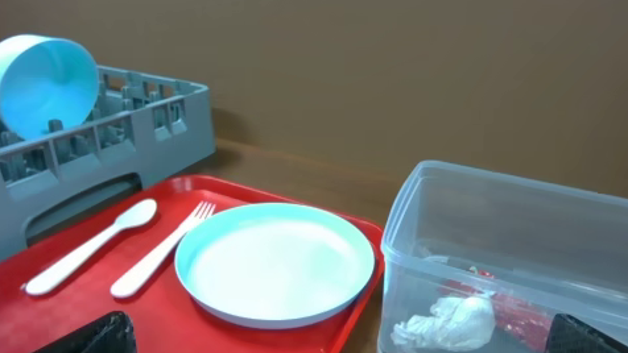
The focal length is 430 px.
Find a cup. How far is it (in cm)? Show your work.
Pixel: (37, 74)
Opposite edges: (24, 34), (50, 118)
Span in pixels = sqrt((50 - 24)^2 + (118 - 34)^2) = 88 px
Physical span ≈ 9.4 cm
Distance = focal length * physical span / span in pixels = 430 * 9.4 / 88 = 45.9 cm
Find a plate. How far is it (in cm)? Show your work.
Pixel: (275, 258)
Opposite edges: (176, 266), (374, 266)
Span in pixels = 374 - 176 = 198 px
Physical span ≈ 17.8 cm
Distance = focal length * physical span / span in pixels = 430 * 17.8 / 198 = 38.7 cm
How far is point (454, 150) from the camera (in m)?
0.586
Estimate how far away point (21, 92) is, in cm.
44.3
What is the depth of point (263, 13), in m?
0.608
